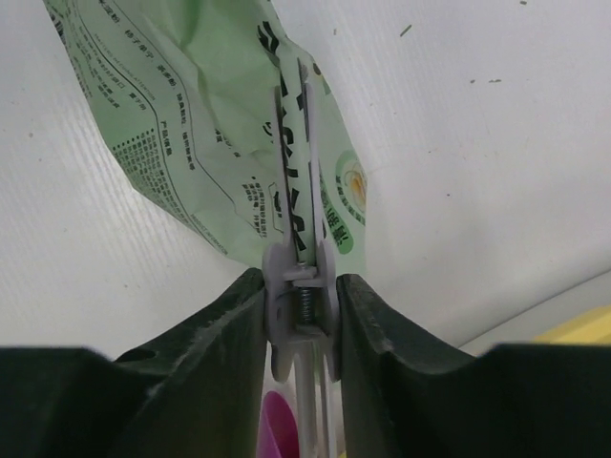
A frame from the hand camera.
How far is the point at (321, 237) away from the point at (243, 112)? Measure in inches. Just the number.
2.8
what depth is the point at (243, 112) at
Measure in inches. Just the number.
6.8
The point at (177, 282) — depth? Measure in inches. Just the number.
11.5
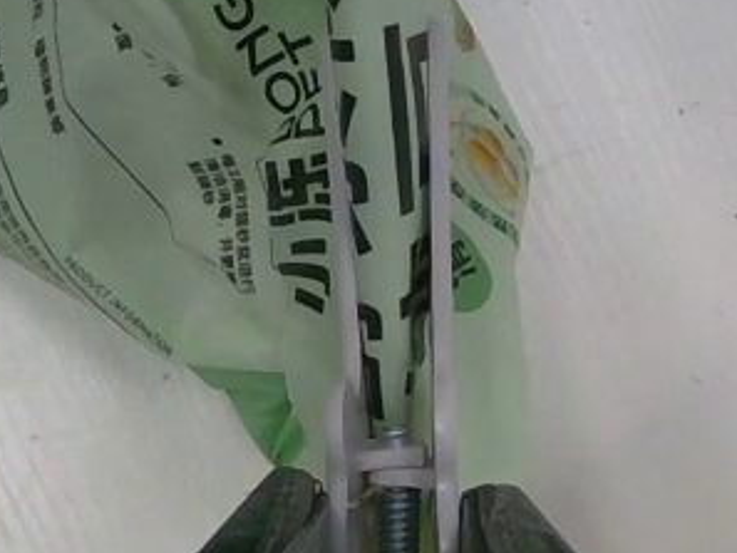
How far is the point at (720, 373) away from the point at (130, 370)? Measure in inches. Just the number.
6.7
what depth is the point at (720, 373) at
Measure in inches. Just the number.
12.3
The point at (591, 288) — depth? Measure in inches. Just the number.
12.2
